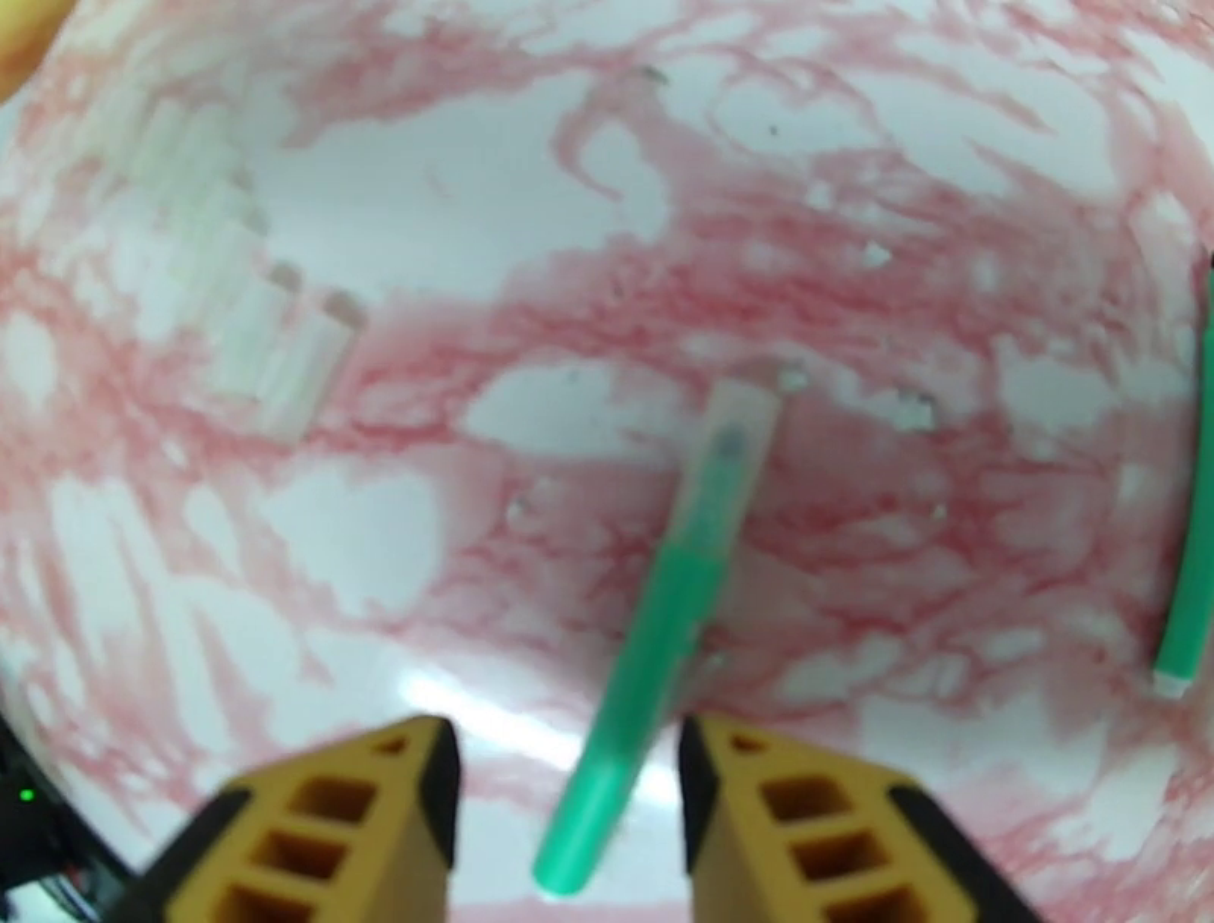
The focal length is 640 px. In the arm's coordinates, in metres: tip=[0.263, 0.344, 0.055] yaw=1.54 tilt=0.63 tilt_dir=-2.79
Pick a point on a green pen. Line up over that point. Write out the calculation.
Green pen: at (689, 568)
Where the gripper would land: (633, 688)
Error right in the image ≈ 0.011 m
Error up in the image ≈ 0.026 m
Image right, in the arm's axes = (cos(yaw), sin(yaw)) = (cos(1.54), sin(1.54)) = (0.031, 1.000)
Image up, in the arm's axes = (-sin(yaw), cos(yaw)) = (-1.000, 0.031)
Move = error right × image right + error up × image up = 0.011 × (0.031, 1.000) + 0.026 × (-1.000, 0.031) = (-0.026, 0.012) m
Target = tip + move = (0.263, 0.344) + (-0.026, 0.012) = (0.237, 0.356) m
Distance to move = √((-0.026)² + 0.012²) = 0.029 m
Lined up before the move (within 0.02 m)? 0.029 ≥ 0.02, so no
